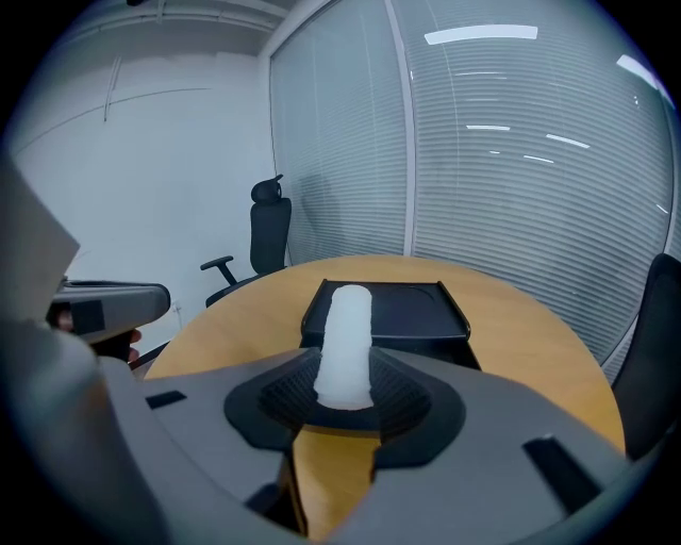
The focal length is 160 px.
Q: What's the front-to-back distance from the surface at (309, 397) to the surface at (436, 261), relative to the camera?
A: ~0.477 meters.
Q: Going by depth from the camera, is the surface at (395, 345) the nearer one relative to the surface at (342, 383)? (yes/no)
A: No.
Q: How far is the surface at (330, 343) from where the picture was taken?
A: ~0.100 meters.
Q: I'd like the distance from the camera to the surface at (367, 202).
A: ~0.721 meters.
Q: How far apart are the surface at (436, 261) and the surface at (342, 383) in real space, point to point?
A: ~0.600 meters.
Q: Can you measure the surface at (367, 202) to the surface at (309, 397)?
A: ~0.767 meters.
